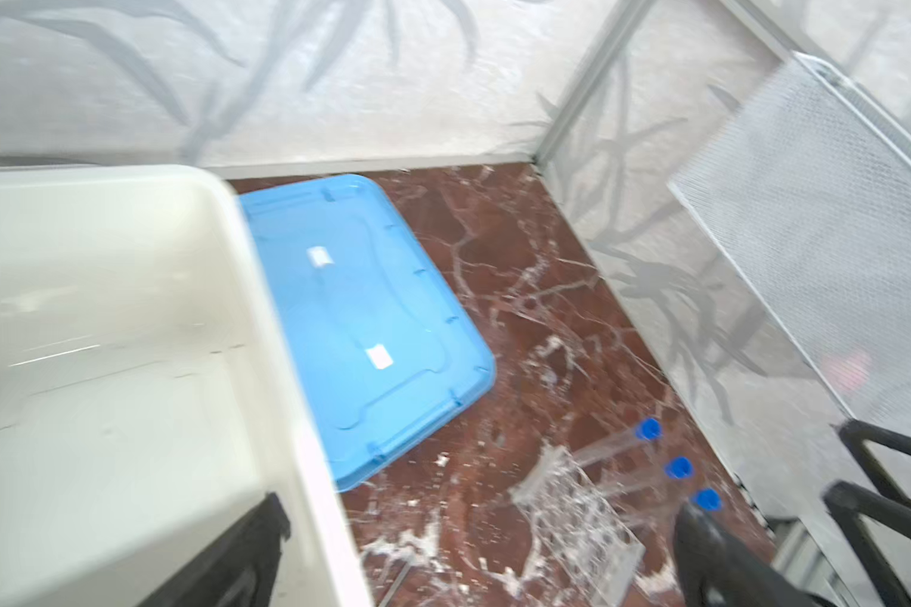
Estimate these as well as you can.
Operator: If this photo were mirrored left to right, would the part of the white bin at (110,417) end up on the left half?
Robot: no
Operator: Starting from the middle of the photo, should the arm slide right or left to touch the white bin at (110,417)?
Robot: left
